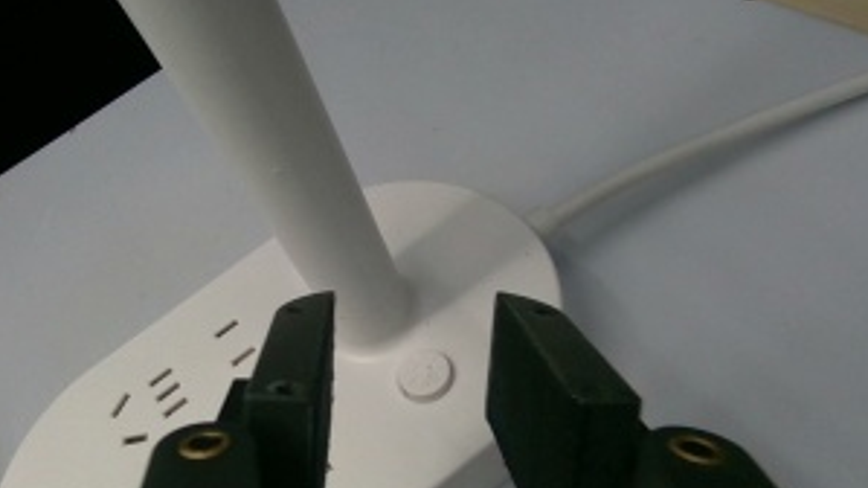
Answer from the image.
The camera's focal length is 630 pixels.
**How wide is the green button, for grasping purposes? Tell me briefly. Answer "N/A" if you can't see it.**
N/A

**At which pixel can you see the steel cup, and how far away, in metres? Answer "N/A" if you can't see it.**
N/A

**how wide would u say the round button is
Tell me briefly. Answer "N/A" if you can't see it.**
About 0.014 m across.

